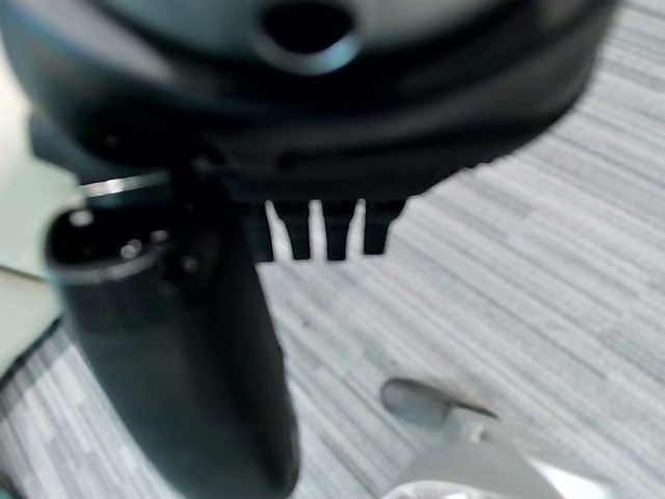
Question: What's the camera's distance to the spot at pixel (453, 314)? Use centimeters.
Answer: ~57.6 centimeters.

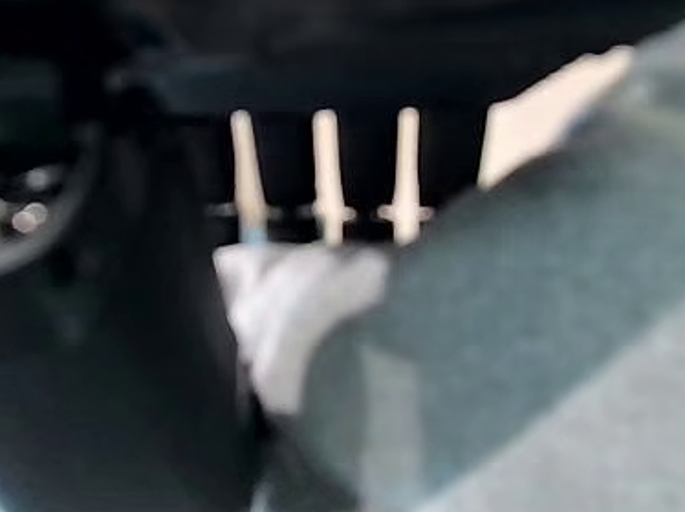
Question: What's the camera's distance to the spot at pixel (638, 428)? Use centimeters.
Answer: ~8.5 centimeters.

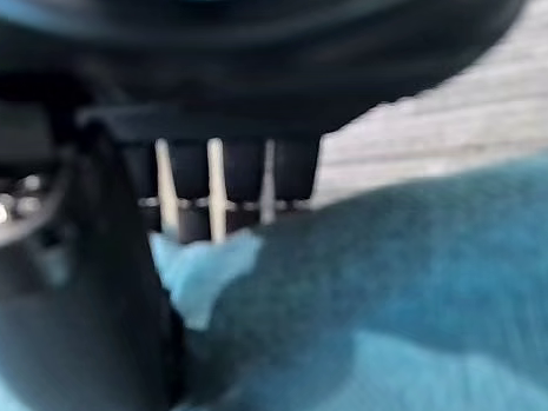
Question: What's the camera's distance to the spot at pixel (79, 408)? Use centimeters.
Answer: ~6.7 centimeters.

